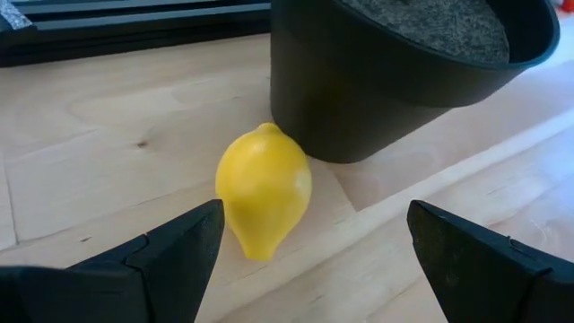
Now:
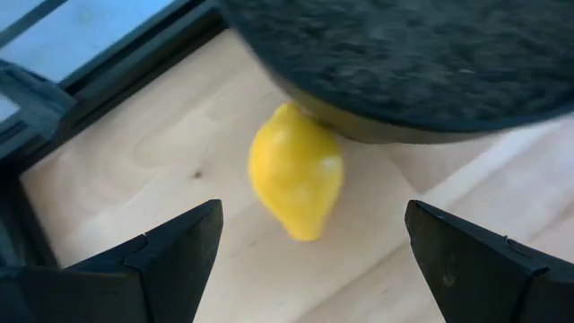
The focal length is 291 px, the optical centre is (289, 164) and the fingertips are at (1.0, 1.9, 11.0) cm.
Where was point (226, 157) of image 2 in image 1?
[180, 136]
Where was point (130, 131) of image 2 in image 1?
[76, 85]
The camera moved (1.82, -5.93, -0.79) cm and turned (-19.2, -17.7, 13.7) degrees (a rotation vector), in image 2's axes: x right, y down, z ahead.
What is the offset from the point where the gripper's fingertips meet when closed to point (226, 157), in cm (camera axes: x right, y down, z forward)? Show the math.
Same point in image 1: (180, 136)
Lens distortion: small
Corrected for the turn = (180, 136) rotated by (19.2, 17.7, -13.7) degrees = (255, 54)
Disparity in y = 54 - 157 = -103 px
Pixels from centre = 54 - 164 = -110 px
Depth = (focal length * move down - pixels from centre * move ahead) / disparity = (291 * (-5.93) - (-110) * (-0.79)) / (-103) = (-1725.63 - 86.9) / (-103) = -1812.53 / (-103) = 17.6 cm
Right of the camera = (x - centre x) * depth / focal length = (226 - 289) * 17.6 / 291 = -3.8 cm
Down from the camera = (y - centre y) * depth / focal length = (157 - 164) * 17.6 / 291 = -0.4 cm
From the fingertips = (right, down, depth) - fingertips = (-3.8, -0.4, 17.6) - (1.0, 1.9, 11.0) = (-4.8, -2.3, 6.6) cm
Between the fingers? no
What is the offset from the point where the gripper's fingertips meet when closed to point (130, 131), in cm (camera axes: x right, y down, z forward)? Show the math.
Same point in image 1: (76, 85)
Lens distortion: small
Corrected for the turn = (76, 85) rotated by (19.2, 17.7, -13.7) degrees = (153, 34)
Disparity in y = 34 - 131 = -97 px
Pixels from centre = 34 - 164 = -130 px
Depth = (focal length * move down - pixels from centre * move ahead) / disparity = (291 * (-5.93) - (-130) * (-0.79)) / (-97) = (-1725.63 - 102.7) / (-97) = -1828.33 / (-97) = 18.8 cm
Right of the camera = (x - centre x) * depth / focal length = (130 - 289) * 18.8 / 291 = -10.3 cm
Down from the camera = (y - centre y) * depth / focal length = (131 - 164) * 18.8 / 291 = -2.1 cm
From the fingertips = (right, down, depth) - fingertips = (-10.3, -2.1, 18.8) - (1.0, 1.9, 11.0) = (-11.3, -4.0, 7.8) cm
Between the fingers? no
